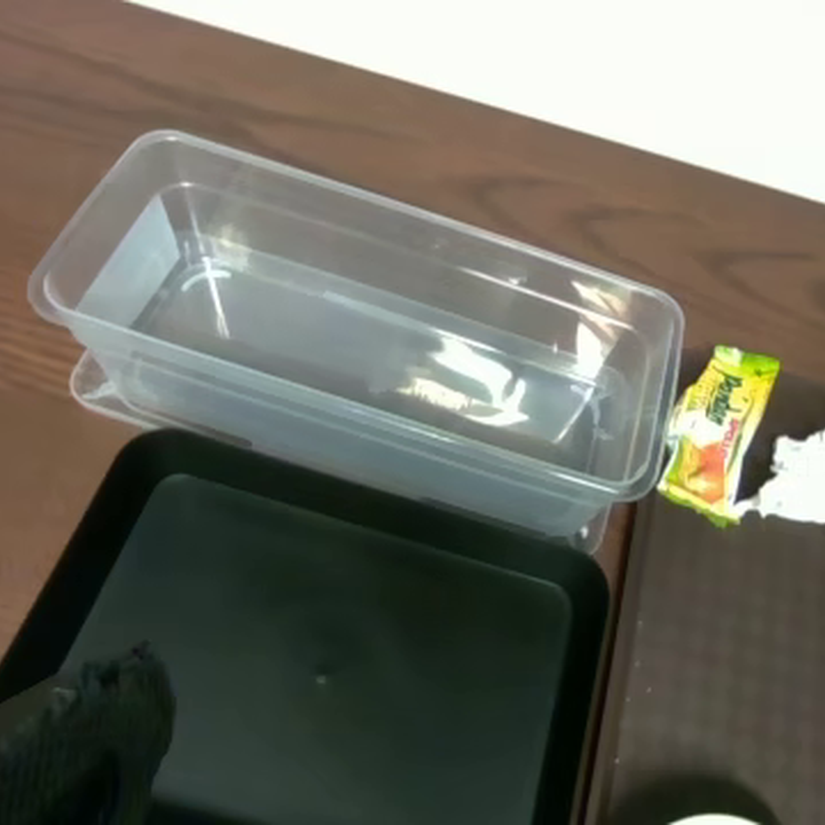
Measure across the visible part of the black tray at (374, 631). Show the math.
Actual size ≈ 27.5 cm
Opposite edges: (44, 588), (581, 750)
Apparent size = √((581 - 44)² + (750 - 588)²) = 561 px
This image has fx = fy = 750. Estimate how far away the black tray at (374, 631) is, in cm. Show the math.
Distance from the camera = focal length · actual size / apparent size = 750 · 27.5 / 561 = 36.8 cm
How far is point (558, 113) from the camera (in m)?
0.614
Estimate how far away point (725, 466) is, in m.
0.481
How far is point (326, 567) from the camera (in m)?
0.413
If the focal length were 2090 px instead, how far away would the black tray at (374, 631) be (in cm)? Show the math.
Distance from the camera = focal length · actual size / apparent size = 2090 · 27.5 / 561 = 102.5 cm
